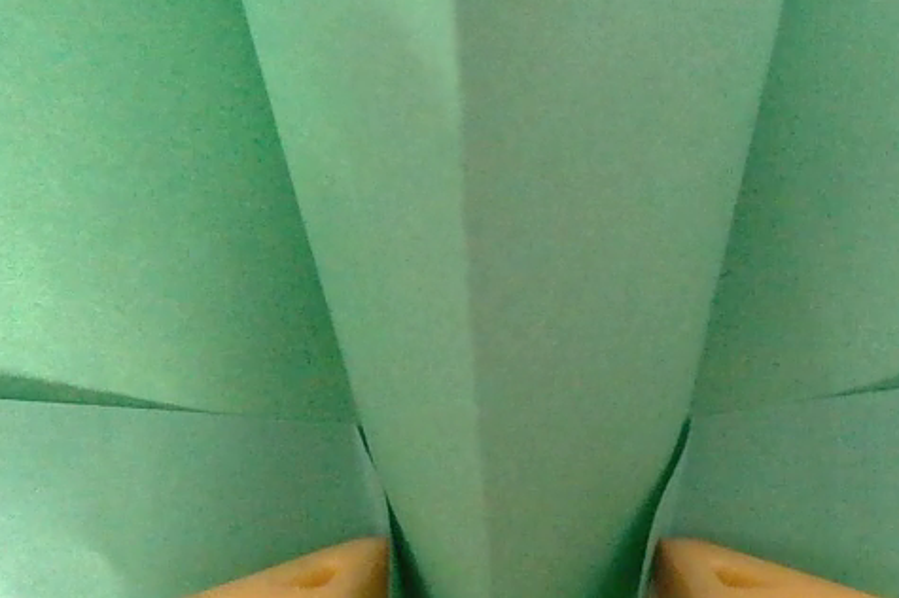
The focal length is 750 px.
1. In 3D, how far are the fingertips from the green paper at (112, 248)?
About 0.061 metres straight-line.
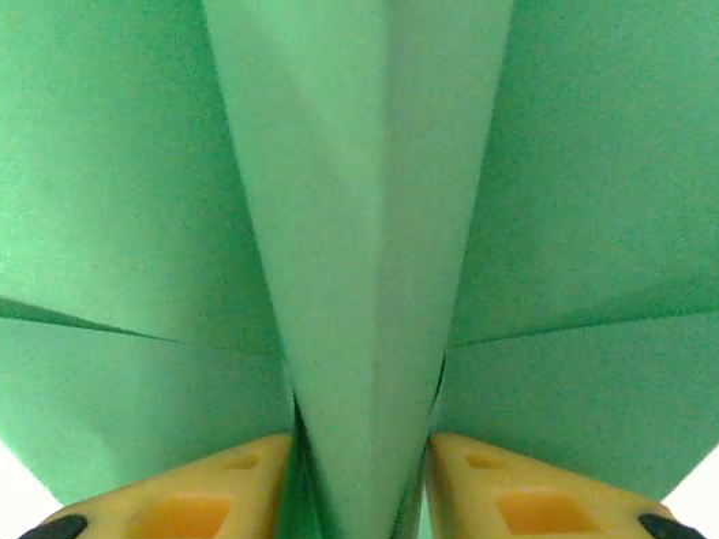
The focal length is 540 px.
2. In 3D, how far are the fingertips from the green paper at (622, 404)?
About 0.043 metres straight-line.
